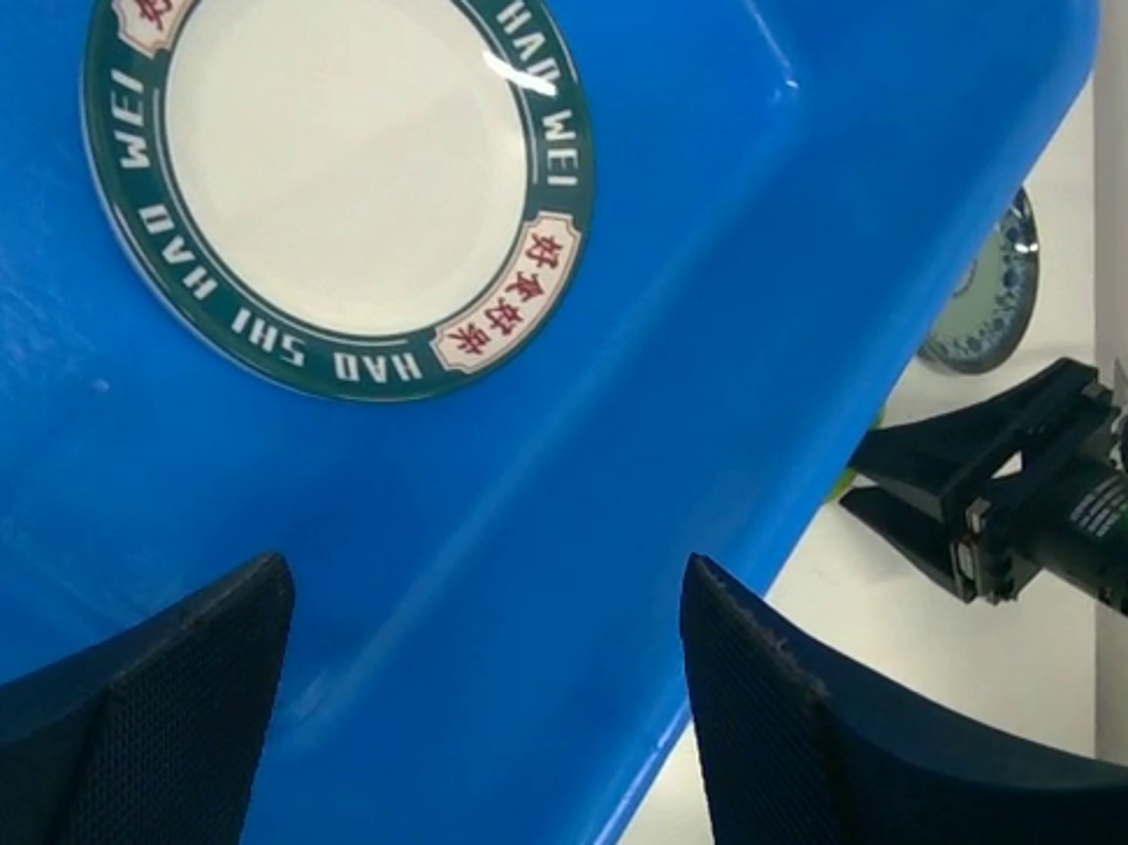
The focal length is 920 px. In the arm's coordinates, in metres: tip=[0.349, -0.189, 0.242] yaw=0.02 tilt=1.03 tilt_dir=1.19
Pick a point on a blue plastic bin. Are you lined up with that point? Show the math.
Blue plastic bin: at (19, 460)
Going straight down, the gripper lands at: (179, 523)
Error right in the image ~ -0.053 m
Error up in the image ~ 0.022 m
Image right, in the arm's axes = (cos(yaw), sin(yaw)) = (cos(0.02), sin(0.02)) = (1.000, 0.020)
Image up, in the arm's axes = (-sin(yaw), cos(yaw)) = (-0.020, 1.000)
Move = error right * image right + error up * image up = -0.053 * (1.000, 0.020) + 0.022 * (-0.020, 1.000) = (-0.053, 0.021) m
Target = tip + move = (0.349, -0.189) + (-0.053, 0.021) = (0.296, -0.168) m
Length of the move = sqrt((-0.053)**2 + 0.021**2) = 0.057 m
Lined up (within 0.02 m)? 0.057 >= 0.02, so no
